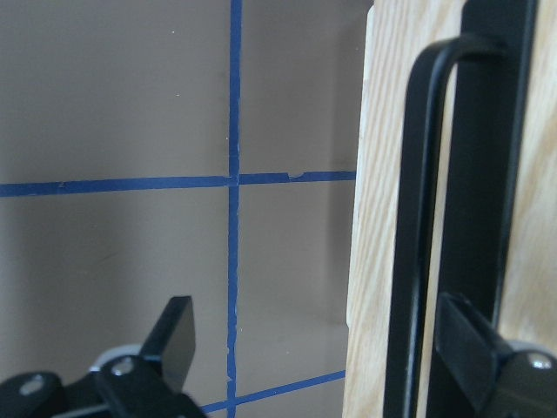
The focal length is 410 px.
What depth does the camera see the handle bar at pixel column 413, row 218 at (cm)? Round it.
approx. 13 cm

What depth does the camera see the surface at column 310, row 114 at (cm)? Round it.
approx. 38 cm

What depth does the camera see the surface at column 70, row 270 at (cm)? Round it.
approx. 33 cm

What depth does the camera see the surface at column 310, row 190 at (cm)? Round it.
approx. 40 cm

What depth does the camera see the surface at column 224, row 253 at (cm)? Round it.
approx. 38 cm

What depth does the camera see the surface at column 178, row 280 at (cm)? Round it.
approx. 37 cm

